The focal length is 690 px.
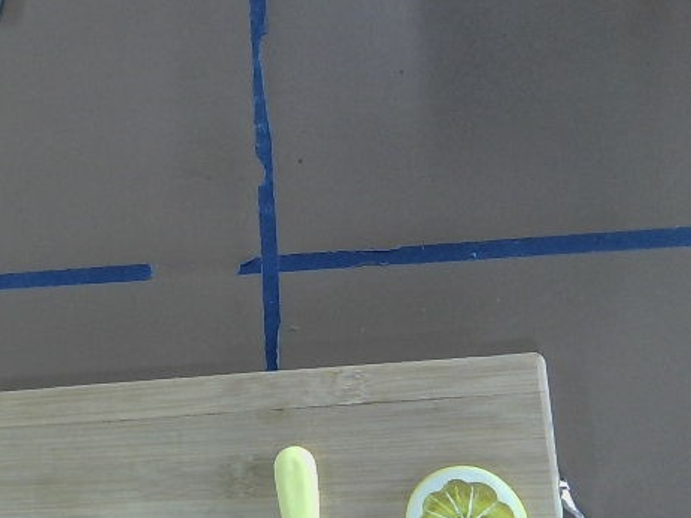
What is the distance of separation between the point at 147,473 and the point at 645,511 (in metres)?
0.262

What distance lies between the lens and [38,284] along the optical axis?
1.356ft

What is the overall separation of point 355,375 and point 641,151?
18.7 cm

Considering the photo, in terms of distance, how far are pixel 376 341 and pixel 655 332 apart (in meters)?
0.142

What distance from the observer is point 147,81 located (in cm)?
40.6

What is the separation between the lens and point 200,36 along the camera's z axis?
1.320 ft

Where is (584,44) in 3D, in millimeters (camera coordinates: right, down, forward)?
(125, -113, 369)

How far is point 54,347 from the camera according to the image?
0.410 metres

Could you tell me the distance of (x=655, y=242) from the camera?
0.360m

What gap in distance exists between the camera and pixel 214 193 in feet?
1.304

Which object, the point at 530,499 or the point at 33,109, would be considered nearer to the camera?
the point at 530,499

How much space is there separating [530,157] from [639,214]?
6.1 centimetres

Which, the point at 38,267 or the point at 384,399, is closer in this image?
the point at 384,399

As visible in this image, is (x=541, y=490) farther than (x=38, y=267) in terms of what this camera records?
No

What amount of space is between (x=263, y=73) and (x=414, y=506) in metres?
0.249

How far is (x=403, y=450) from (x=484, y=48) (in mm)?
218

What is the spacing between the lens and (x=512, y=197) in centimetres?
37.1

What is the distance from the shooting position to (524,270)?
1.210 feet

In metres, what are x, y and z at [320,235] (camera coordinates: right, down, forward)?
(-0.014, -0.013, 0.387)

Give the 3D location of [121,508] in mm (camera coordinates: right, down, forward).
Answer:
(-126, 140, 381)

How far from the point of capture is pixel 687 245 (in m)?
0.358

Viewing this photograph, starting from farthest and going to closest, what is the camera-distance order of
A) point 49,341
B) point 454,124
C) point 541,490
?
point 49,341, point 454,124, point 541,490

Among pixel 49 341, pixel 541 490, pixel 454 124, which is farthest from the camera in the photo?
pixel 49 341
